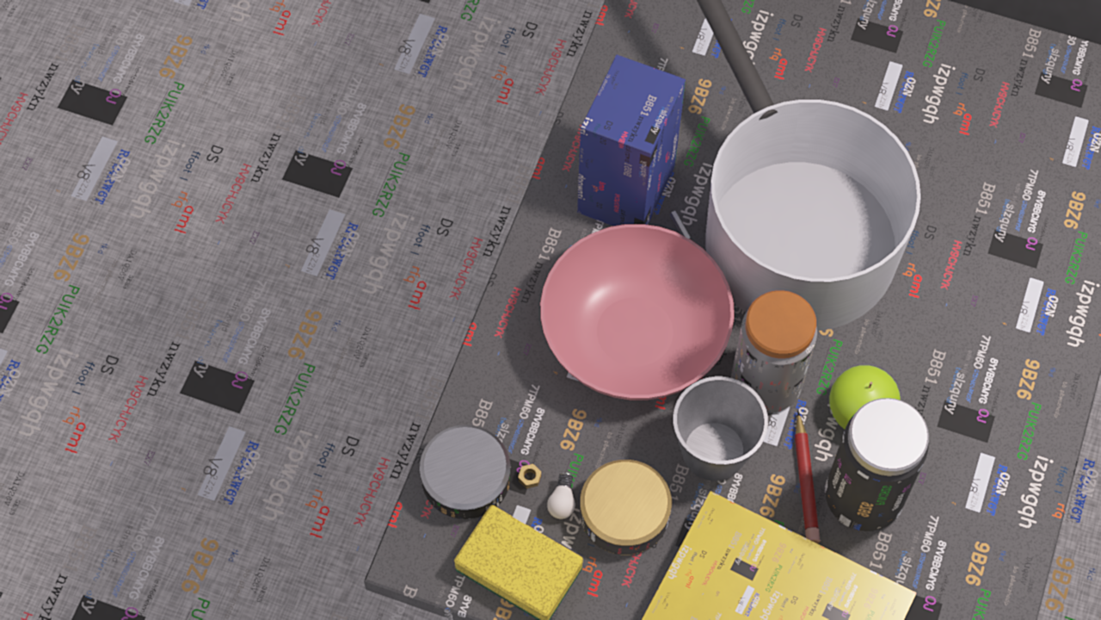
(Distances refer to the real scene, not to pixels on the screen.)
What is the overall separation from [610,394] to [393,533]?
9.53 inches

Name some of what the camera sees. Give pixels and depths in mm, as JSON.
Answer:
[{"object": "sponge", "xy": [519, 564], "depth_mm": 1847}, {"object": "cup", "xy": [719, 426], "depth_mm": 1934}]

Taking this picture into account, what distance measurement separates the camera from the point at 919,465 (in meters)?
1.776

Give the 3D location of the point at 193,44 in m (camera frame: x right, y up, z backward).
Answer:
(-0.546, 0.406, -3.074)

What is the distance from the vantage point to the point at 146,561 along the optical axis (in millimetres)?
2709

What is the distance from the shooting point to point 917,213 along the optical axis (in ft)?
6.271

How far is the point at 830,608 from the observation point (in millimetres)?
1823

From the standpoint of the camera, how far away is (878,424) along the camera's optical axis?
177.3 cm

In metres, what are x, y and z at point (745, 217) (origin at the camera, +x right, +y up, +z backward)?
(0.197, 0.094, -2.035)

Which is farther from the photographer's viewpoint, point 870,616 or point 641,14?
point 641,14

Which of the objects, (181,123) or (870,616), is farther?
(181,123)

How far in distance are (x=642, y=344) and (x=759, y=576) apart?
269 millimetres

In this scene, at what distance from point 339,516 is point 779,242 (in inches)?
37.44

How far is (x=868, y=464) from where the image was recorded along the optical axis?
1.760m

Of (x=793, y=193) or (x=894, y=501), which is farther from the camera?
(x=793, y=193)

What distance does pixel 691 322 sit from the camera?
6.488ft

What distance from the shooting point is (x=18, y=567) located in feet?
8.871

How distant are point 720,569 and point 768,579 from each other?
4.5 centimetres
